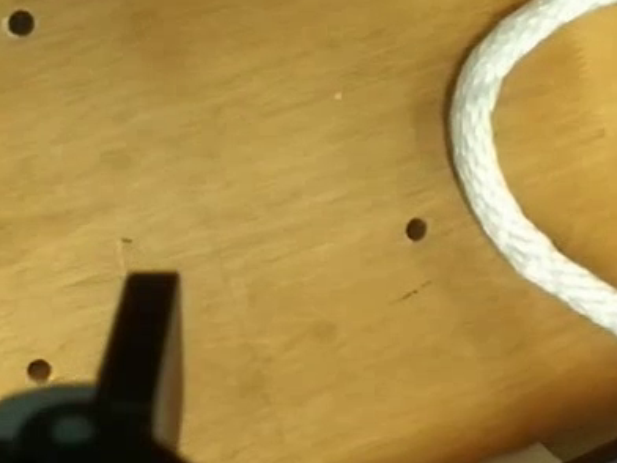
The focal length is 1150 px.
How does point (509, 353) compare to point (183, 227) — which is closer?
point (183, 227)

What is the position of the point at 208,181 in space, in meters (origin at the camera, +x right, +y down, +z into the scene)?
(-0.039, -0.019, 0.448)

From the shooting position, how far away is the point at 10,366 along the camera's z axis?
1.463ft

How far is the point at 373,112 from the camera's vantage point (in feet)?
1.502

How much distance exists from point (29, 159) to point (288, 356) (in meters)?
0.131

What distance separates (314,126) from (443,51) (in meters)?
0.060

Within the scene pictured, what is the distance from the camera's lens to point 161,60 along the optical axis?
433 millimetres

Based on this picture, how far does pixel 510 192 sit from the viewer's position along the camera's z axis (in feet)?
1.579

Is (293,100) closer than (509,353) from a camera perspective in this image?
Yes

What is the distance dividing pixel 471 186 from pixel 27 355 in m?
0.188

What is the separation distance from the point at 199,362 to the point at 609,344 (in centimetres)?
18.1

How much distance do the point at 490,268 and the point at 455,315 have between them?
0.025 meters

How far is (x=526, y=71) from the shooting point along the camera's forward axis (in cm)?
47.1

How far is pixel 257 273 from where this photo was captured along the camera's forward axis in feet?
1.513

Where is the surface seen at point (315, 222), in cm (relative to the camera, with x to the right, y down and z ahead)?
(0.3, -0.4, 46.3)

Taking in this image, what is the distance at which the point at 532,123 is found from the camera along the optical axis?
0.476m

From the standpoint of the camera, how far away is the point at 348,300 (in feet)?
1.553

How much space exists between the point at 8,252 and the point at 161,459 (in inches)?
13.41

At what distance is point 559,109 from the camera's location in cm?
47.7

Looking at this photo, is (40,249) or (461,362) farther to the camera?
(461,362)

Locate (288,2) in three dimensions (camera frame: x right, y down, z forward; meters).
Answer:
(-0.008, -0.088, 0.440)
